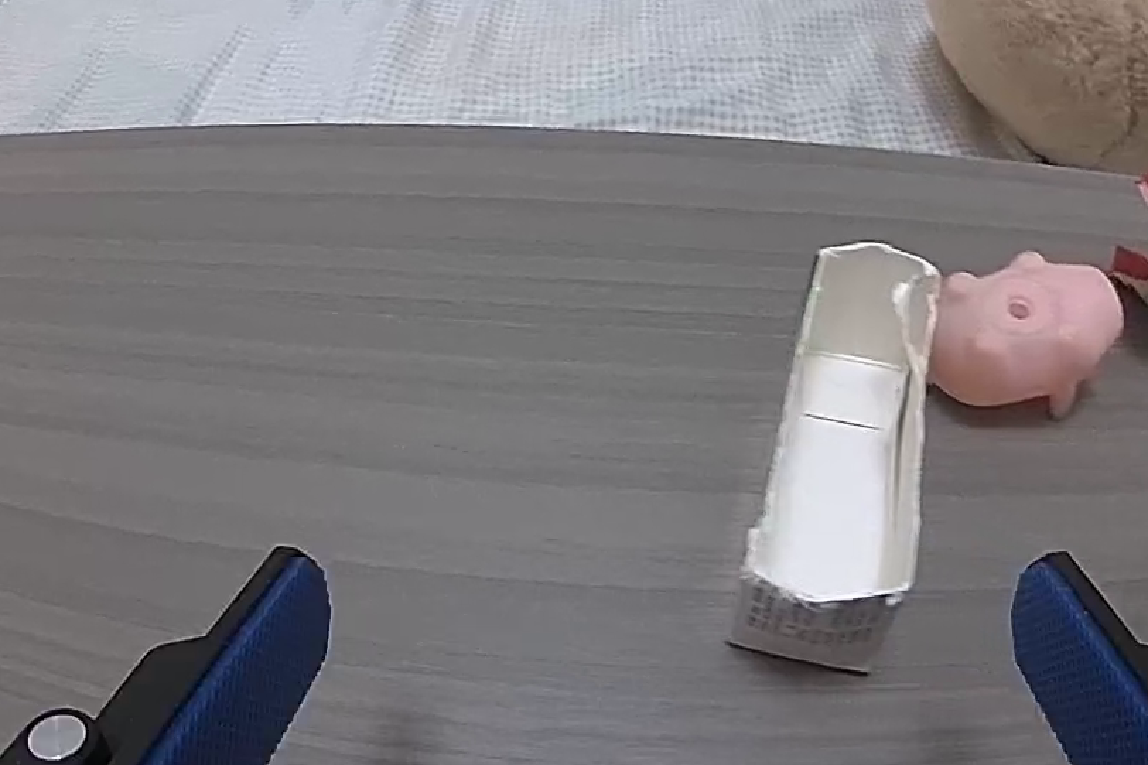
The torn carton measures 1.1 inches across.
Along the camera's viewing axis, the pink pig toy is 7.4 inches out.
The photo places the torn carton at a depth of 5.9 inches.
